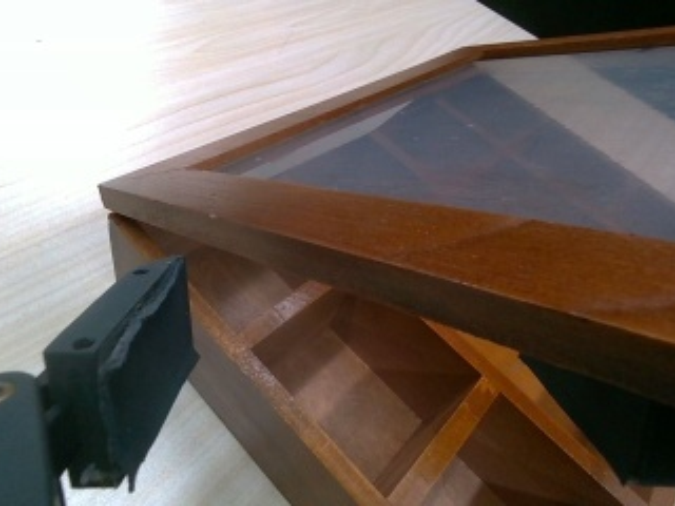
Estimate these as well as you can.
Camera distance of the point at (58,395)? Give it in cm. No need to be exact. That's 6 centimetres.
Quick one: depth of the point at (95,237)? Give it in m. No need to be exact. Its depth is about 0.21 metres.
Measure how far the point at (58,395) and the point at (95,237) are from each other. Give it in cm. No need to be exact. Estimated: 17 centimetres.
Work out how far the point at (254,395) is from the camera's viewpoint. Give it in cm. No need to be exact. Around 13 centimetres.
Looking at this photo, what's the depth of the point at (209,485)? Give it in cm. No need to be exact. Maybe 16 centimetres.
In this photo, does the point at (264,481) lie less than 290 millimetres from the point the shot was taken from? Yes
